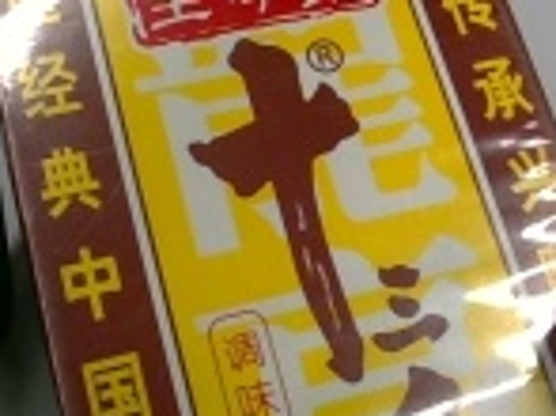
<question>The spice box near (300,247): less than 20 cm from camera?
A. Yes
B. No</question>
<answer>A.</answer>
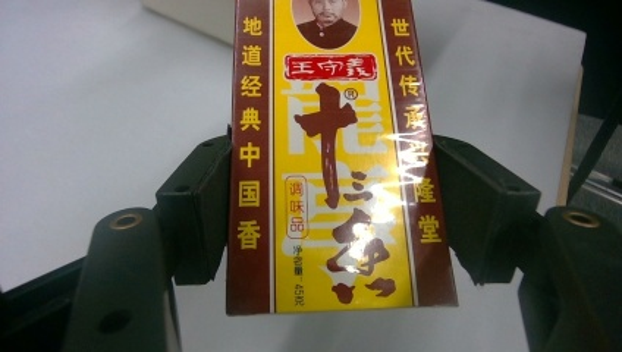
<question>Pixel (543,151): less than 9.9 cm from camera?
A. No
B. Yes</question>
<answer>A.</answer>
